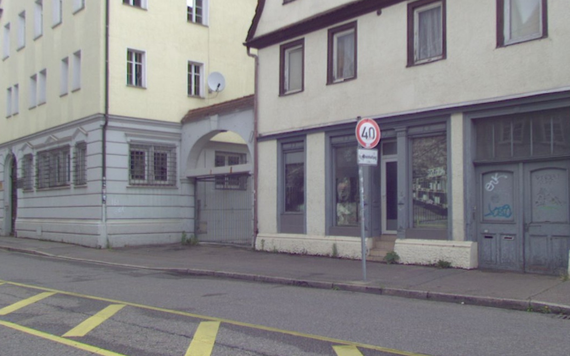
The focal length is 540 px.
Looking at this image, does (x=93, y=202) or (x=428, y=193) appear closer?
(x=428, y=193)

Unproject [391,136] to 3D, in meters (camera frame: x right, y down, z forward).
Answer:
(2.70, -1.01, 14.00)

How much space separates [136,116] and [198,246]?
17.1ft

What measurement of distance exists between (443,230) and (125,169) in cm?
1151

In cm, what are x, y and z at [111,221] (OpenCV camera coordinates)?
(-608, 148, 1890)

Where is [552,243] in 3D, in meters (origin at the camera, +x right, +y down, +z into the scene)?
(5.48, 1.30, 11.20)

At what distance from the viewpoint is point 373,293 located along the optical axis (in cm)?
1010

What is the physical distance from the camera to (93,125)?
1926cm

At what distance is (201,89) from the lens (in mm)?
21684

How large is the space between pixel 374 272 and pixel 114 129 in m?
11.1

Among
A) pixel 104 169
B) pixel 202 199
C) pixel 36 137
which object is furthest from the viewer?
pixel 36 137

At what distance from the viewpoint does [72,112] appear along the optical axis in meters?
20.3

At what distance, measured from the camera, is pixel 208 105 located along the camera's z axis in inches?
852

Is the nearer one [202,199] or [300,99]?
[300,99]

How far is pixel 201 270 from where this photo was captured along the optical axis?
13.4 metres

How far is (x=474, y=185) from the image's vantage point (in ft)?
40.4

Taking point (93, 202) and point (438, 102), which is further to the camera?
point (93, 202)

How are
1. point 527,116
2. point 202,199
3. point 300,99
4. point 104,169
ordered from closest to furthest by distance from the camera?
point 527,116 → point 300,99 → point 104,169 → point 202,199

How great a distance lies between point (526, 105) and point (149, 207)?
13.4m

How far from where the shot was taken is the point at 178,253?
58.3ft

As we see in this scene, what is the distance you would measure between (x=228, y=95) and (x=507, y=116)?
505 inches

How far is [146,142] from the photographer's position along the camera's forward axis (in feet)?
65.5

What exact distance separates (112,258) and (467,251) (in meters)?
10.6
